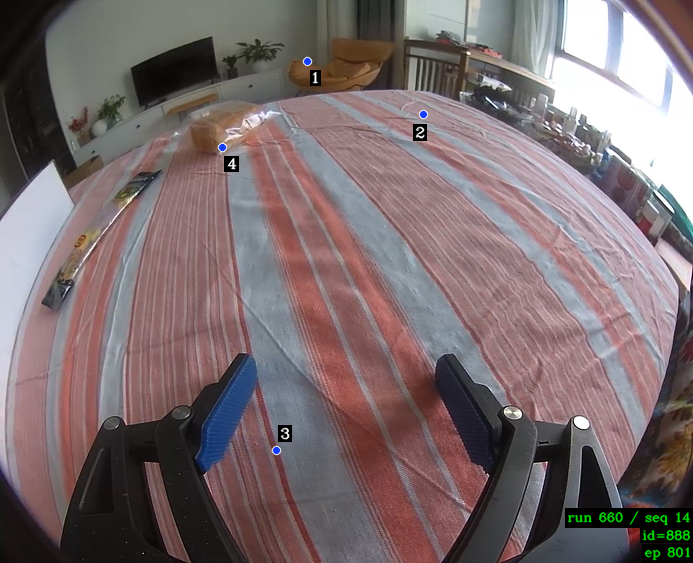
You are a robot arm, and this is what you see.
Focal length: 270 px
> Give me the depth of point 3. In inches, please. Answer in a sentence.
The camera sees point 3 at a depth of 4.1 in.
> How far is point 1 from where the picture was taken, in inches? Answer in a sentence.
Point 1 sits 78.9 in from the camera.
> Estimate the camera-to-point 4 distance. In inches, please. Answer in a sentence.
The z-distance from the camera to point 4 is 11.6 in.
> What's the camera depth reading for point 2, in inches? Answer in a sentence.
The distance between the lens and point 2 is 16.0 in.
